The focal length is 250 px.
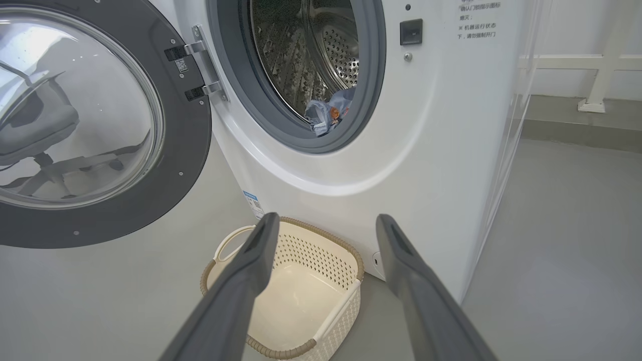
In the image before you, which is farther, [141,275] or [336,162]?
[141,275]

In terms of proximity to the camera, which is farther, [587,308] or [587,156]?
[587,156]

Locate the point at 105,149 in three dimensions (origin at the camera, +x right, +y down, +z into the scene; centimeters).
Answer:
(-35.8, -4.7, 39.9)

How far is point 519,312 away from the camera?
37.9 centimetres

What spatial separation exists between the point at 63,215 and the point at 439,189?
1.853 feet

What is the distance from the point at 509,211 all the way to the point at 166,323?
31.65 inches

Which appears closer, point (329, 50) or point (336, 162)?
point (336, 162)

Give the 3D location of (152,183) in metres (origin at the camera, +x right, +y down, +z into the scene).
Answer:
(-0.316, 0.011, 0.456)

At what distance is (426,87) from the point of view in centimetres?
24.4

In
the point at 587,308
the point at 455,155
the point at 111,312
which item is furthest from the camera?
the point at 111,312

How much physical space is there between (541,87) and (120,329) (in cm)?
140.4

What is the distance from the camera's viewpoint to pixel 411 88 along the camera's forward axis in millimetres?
260

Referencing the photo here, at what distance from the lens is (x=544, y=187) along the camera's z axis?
595mm

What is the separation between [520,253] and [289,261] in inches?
18.69

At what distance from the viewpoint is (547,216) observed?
52.1 centimetres

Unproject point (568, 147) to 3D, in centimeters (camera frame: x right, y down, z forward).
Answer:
(73.9, -9.0, 71.3)

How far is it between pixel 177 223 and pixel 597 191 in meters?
1.176

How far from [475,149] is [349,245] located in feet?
0.864

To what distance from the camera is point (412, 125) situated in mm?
276

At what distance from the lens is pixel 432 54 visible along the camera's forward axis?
0.227 metres

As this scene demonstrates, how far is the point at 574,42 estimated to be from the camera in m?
0.696

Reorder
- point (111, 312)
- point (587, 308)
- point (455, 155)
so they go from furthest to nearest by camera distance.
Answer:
point (111, 312) → point (587, 308) → point (455, 155)

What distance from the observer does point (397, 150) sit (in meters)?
0.305
